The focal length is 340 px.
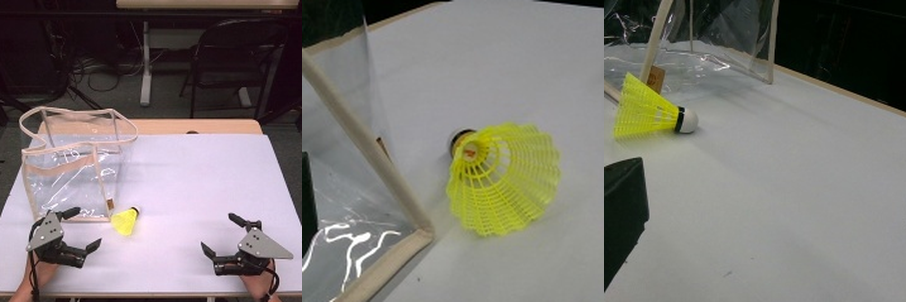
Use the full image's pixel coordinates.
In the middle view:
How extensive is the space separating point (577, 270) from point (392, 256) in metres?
0.09

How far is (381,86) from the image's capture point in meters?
0.35

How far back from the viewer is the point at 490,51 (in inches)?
16.38

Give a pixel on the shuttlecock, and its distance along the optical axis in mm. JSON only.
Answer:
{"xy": [503, 180], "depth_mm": 210}

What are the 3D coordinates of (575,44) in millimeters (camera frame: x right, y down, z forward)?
(154, -134, 424)

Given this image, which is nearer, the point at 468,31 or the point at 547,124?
the point at 547,124

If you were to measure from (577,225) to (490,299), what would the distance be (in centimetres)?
6.8

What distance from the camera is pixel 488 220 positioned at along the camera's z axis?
19.2 centimetres

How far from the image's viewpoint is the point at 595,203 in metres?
0.20

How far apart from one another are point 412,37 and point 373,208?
13.08 inches

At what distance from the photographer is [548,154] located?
0.18m

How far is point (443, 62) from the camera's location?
393 mm

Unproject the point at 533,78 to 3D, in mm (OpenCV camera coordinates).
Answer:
(83, -75, 347)

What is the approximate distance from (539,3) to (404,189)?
1.765 feet

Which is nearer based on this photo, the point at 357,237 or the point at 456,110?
the point at 357,237

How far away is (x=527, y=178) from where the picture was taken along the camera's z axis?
0.20 metres

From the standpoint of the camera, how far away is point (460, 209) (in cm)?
18.6

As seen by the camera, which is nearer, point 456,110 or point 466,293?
point 466,293
